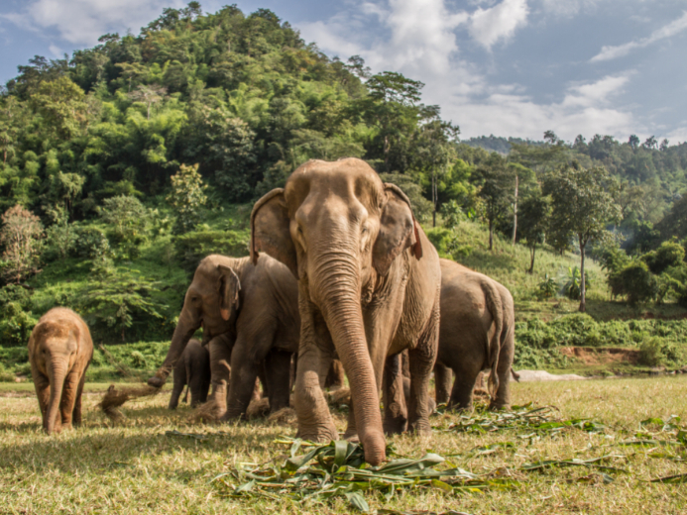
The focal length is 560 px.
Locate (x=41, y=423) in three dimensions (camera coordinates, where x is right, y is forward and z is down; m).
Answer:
(-4.36, 8.06, 2.39)

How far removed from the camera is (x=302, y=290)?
5109 millimetres

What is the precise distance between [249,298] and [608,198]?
35765 millimetres

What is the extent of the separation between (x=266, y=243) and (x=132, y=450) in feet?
7.17

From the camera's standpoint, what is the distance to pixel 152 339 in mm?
35561

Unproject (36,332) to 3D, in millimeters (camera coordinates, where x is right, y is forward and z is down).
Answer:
(-4047, 7361, 985)

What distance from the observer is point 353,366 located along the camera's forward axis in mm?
4263

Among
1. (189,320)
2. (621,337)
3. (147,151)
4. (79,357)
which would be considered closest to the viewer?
(79,357)

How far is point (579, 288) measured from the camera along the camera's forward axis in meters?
39.2

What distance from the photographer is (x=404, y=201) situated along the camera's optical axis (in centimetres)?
529

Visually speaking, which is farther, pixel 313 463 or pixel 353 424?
pixel 353 424

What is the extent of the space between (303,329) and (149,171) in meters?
69.1

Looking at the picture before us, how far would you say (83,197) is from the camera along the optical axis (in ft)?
211

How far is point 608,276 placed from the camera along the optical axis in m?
42.0

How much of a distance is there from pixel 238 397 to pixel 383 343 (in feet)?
12.5

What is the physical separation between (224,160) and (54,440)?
57864 mm

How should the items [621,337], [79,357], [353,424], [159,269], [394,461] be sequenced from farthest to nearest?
[159,269]
[621,337]
[79,357]
[353,424]
[394,461]

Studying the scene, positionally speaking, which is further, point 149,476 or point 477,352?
point 477,352

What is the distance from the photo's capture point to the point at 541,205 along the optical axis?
45748 millimetres

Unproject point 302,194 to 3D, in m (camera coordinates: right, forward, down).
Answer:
(-0.35, 4.89, -0.55)

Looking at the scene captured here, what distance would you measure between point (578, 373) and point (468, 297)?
64.1 feet

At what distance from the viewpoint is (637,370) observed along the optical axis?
2532cm

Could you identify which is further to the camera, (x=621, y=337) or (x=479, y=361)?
(x=621, y=337)
